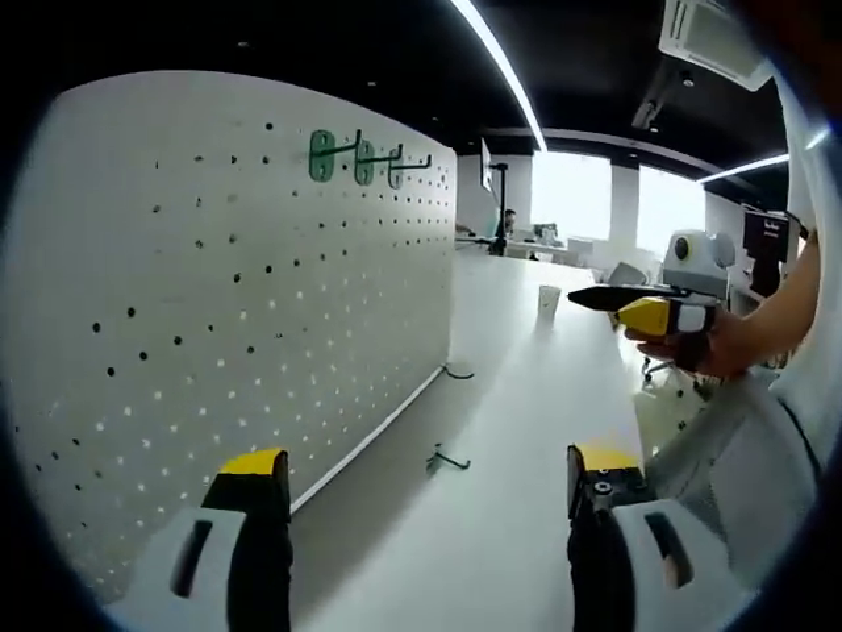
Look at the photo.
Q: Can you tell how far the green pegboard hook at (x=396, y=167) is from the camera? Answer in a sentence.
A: The distance from the camera to the green pegboard hook at (x=396, y=167) comes out to 26.0 centimetres.
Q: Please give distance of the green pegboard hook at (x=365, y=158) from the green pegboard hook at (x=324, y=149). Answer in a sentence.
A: The segment joining the green pegboard hook at (x=365, y=158) and the green pegboard hook at (x=324, y=149) has a length of 5.0 centimetres.
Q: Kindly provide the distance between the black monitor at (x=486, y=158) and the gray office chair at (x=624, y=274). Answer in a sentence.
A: The straight-line distance between the black monitor at (x=486, y=158) and the gray office chair at (x=624, y=274) is 138.6 centimetres.
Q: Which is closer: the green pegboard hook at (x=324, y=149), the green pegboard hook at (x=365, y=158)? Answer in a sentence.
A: In this photo, of the green pegboard hook at (x=324, y=149) and the green pegboard hook at (x=365, y=158), the one closer to the camera is the green pegboard hook at (x=324, y=149).
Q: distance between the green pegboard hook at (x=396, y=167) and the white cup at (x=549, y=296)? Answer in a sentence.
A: As the crow flies, the green pegboard hook at (x=396, y=167) to the white cup at (x=549, y=296) is 62.1 centimetres.
